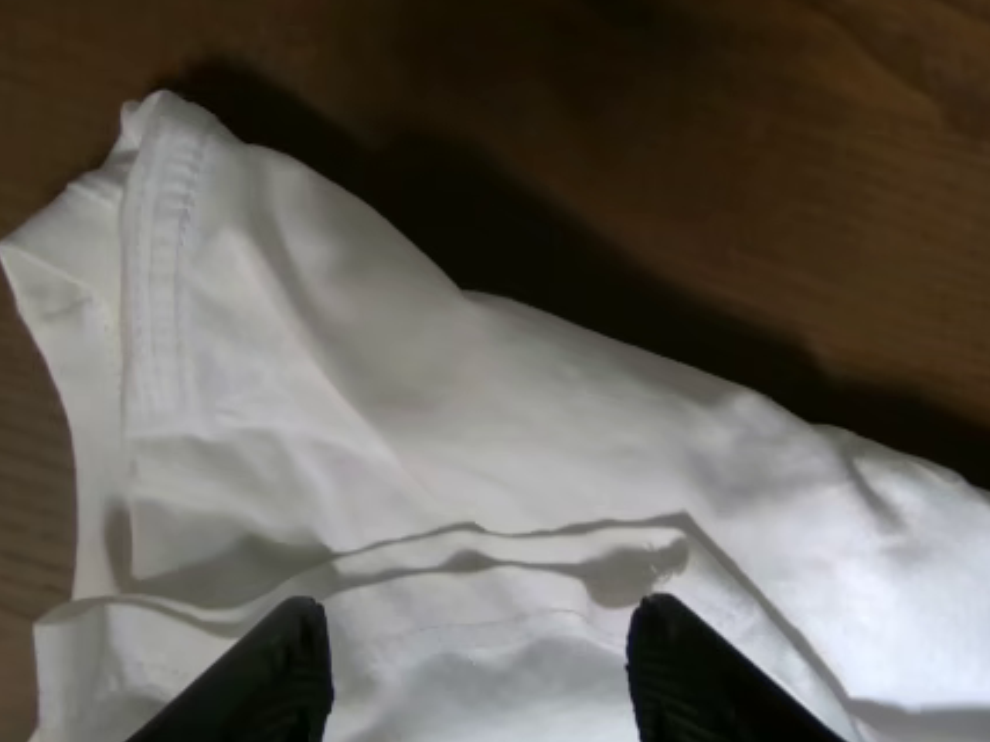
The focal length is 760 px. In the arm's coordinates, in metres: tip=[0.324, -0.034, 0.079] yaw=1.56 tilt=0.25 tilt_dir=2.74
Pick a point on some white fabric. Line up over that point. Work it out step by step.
White fabric: pixel (369, 444)
Spot straight below the gripper: (447, 453)
Error right in the image ≈ -0.017 m
Error up in the image ≈ 0.001 m
Image right, in the arm's axes = (cos(yaw), sin(yaw)) = (cos(1.56), sin(1.56)) = (0.011, 1.000)
Image up, in the arm's axes = (-sin(yaw), cos(yaw)) = (-1.000, 0.011)
Move = error right · image right + error up · image up = -0.017 · (0.011, 1.000) + 0.001 · (-1.000, 0.011) = (-0.001, -0.017) m
Goal = tip + move = (0.324, -0.034) + (-0.001, -0.017) = (0.323, -0.051) m
Distance to move = √((-0.001)² + (-0.017)²) = 0.017 m
Already lined up (within 0.02 m)? 0.017 < 0.02, so yes
